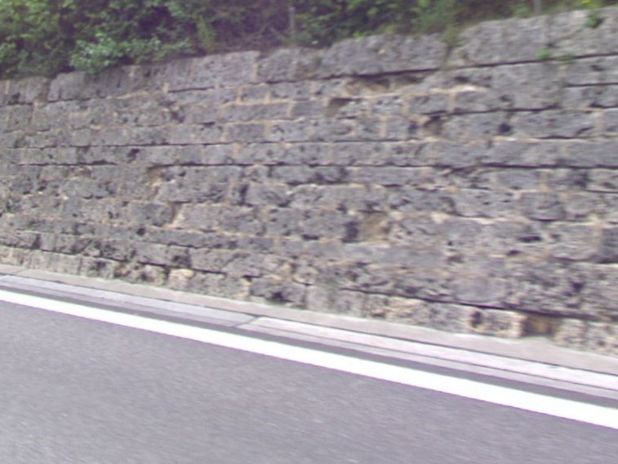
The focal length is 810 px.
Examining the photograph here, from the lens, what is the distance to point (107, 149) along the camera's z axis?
910 centimetres

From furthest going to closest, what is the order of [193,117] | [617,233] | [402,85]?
[193,117] → [402,85] → [617,233]

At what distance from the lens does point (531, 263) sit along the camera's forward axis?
19.3 feet

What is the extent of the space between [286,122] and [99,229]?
106 inches

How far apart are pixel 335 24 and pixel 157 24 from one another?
2.64m

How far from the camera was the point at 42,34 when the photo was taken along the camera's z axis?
33.9 feet

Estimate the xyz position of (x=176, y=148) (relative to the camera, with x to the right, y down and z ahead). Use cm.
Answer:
(-138, -84, 841)

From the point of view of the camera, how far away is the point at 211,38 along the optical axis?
850 cm

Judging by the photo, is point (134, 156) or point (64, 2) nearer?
point (134, 156)

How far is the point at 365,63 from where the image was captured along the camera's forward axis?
7.06 metres

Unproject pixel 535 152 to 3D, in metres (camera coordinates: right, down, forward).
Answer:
(1.65, -0.57, 6.03)

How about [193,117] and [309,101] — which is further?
[193,117]

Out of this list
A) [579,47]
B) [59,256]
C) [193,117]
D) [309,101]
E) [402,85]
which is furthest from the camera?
[59,256]

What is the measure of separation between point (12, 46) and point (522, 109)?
318 inches

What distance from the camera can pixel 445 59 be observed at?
664cm

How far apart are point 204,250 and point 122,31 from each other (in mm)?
3163

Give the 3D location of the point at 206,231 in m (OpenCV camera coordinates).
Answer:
(-1.00, -0.01, 7.96)

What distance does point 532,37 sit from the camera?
6.18m

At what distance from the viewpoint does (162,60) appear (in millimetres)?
8814

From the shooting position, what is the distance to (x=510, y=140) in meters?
6.16

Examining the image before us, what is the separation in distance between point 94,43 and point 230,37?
2.14 m

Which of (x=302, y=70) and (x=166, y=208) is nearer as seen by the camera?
(x=302, y=70)

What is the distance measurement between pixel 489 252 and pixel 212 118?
335 centimetres
